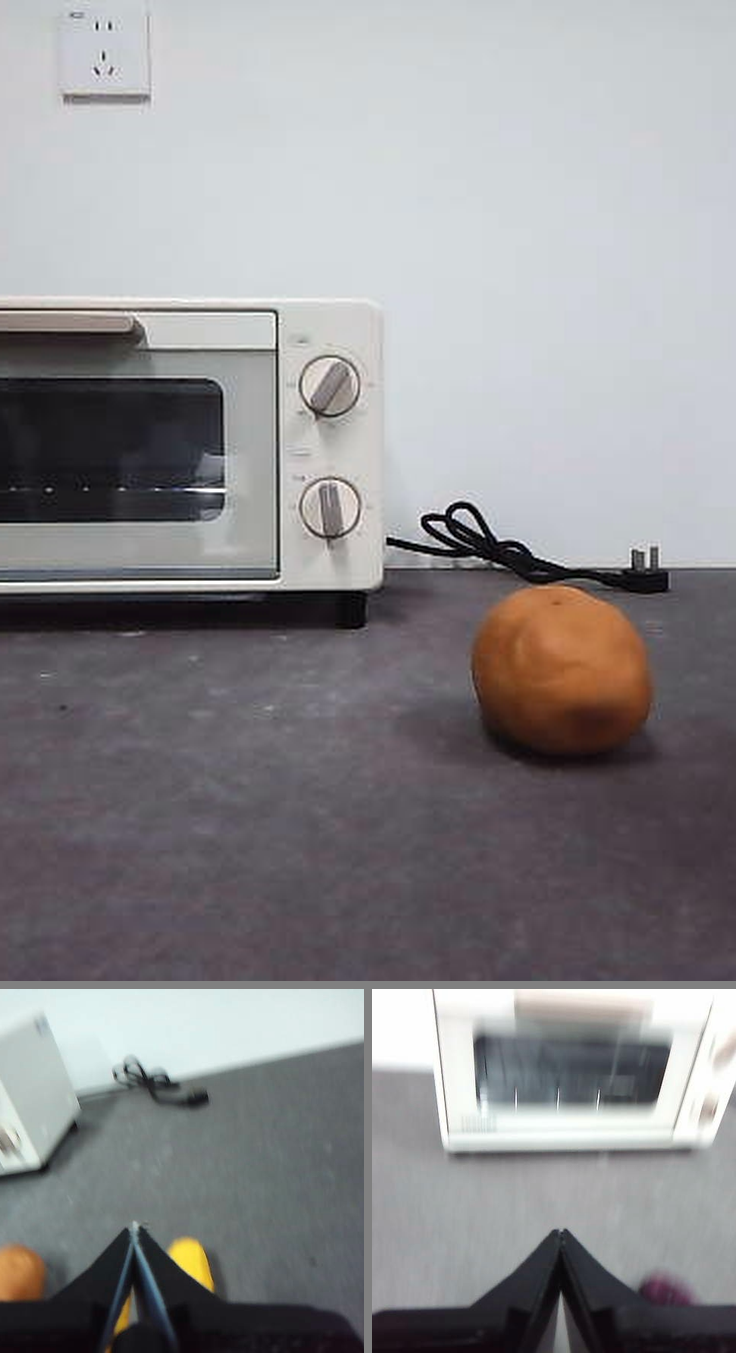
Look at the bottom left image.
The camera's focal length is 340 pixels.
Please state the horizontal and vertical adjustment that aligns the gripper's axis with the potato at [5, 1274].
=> Translate 0.109 m left and 0.115 m down.
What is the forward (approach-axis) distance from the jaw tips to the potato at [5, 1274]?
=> Approx. 0.123 m.
